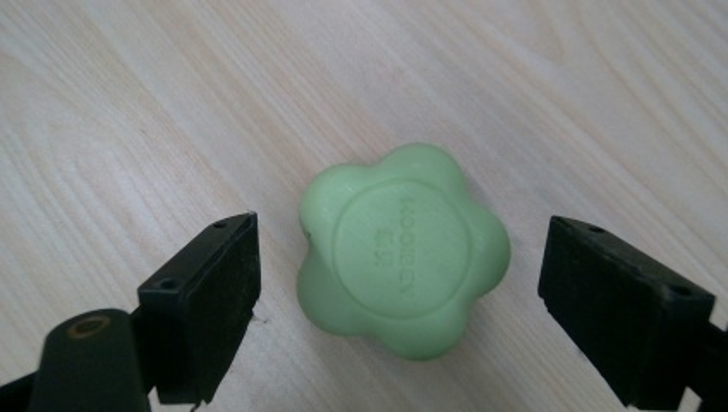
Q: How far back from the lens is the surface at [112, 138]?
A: roughly 14.3 centimeters
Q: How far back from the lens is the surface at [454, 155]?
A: roughly 14.4 centimeters
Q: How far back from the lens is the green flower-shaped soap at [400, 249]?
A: roughly 10.6 centimeters
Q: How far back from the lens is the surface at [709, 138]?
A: roughly 14.6 centimeters
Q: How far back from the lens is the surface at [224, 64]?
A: roughly 14.6 centimeters
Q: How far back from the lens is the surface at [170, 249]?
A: roughly 13.9 centimeters
